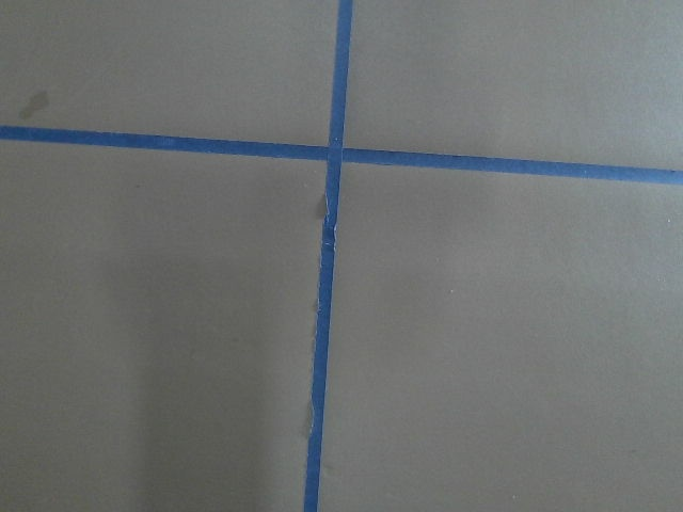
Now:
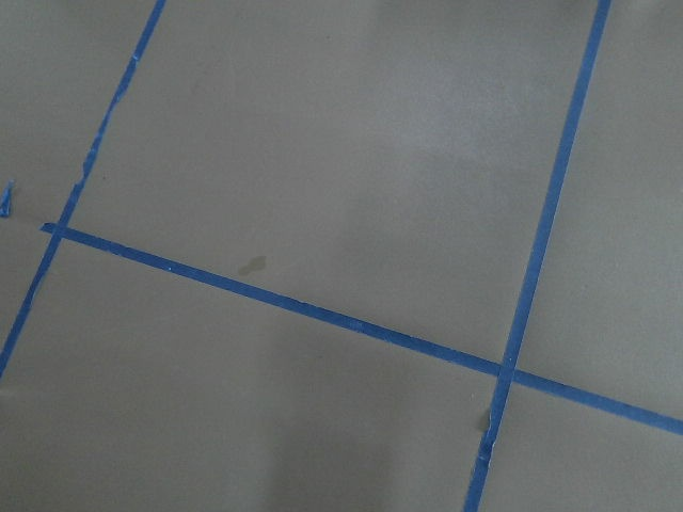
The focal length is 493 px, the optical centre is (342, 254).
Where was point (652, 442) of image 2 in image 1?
[485, 186]
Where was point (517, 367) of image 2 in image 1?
[344, 146]
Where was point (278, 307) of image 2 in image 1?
[75, 145]
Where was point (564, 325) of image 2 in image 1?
[383, 92]
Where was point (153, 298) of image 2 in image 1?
out of view
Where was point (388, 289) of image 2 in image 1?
[194, 96]
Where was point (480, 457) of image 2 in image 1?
[325, 243]
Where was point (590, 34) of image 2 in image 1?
out of view
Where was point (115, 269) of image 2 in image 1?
out of view
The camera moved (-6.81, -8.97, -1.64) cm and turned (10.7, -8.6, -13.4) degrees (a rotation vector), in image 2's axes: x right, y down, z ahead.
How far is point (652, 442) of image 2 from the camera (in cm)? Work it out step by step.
Match in image 1: (485, 186)
Lens distortion: small
Without the rotation = (485, 186) rotated by (-10.7, 8.6, 13.4) degrees = (571, 323)
Parallax in y = 323 - 442 = -119 px
Pixels from centre = 323 - 254 = 69 px
Depth = (focal length * move down - pixels from centre * move ahead) / parallax = (493 * (-8.97) - 69 * (-1.64)) / (-119) = (-4422.21 - (-113.16)) / (-119) = -4309.05 / (-119) = 36.2 cm
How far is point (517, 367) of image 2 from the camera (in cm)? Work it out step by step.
Match in image 1: (344, 146)
Lens distortion: small
Without the rotation = (344, 146) rotated by (-10.7, 8.6, 13.4) degrees = (432, 250)
Parallax in y = 250 - 367 = -117 px
Pixels from centre = 250 - 254 = -4 px
Depth = (focal length * move down - pixels from centre * move ahead) / parallax = (493 * (-8.97) - (-4) * (-1.64)) / (-117) = (-4422.21 - 6.56) / (-117) = -4428.77 / (-117) = 37.9 cm
